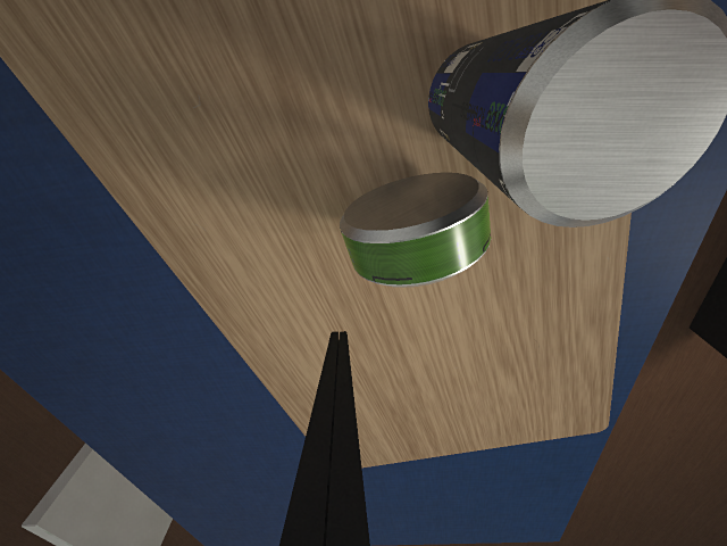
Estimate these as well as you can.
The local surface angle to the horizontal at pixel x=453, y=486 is 0°.
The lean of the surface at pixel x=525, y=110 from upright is 46°.
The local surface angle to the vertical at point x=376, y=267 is 55°.
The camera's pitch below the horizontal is 57°.
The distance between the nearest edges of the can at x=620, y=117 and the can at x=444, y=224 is 1.1 cm.
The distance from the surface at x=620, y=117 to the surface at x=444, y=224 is 7.6 cm.
